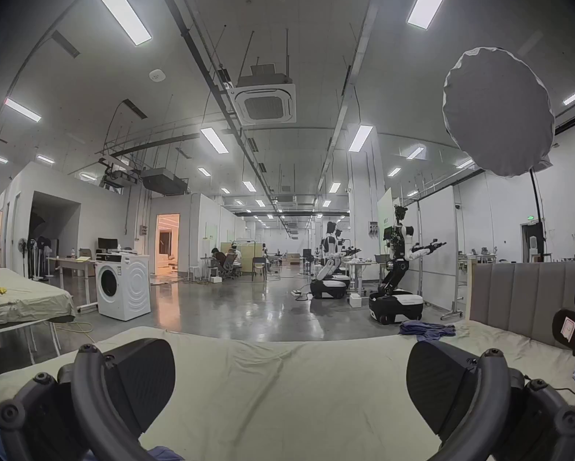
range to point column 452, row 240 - 224.4 centimetres
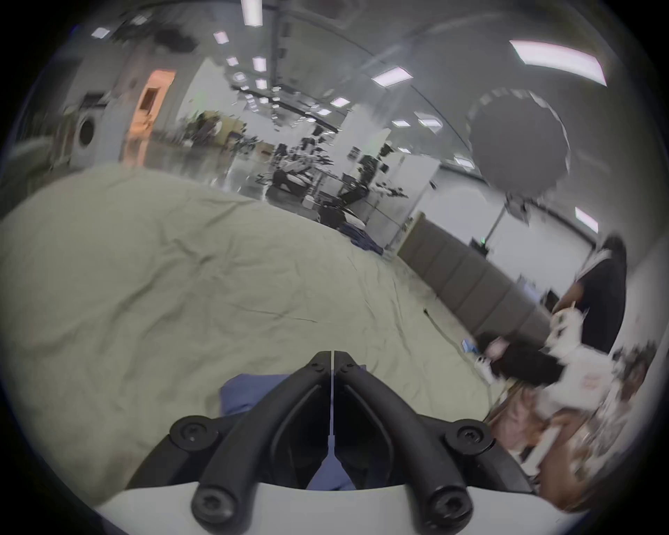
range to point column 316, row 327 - 39.9 centimetres
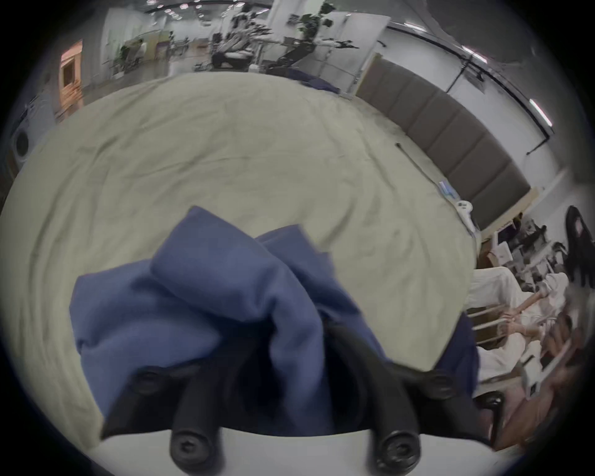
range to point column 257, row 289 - 8.5 centimetres
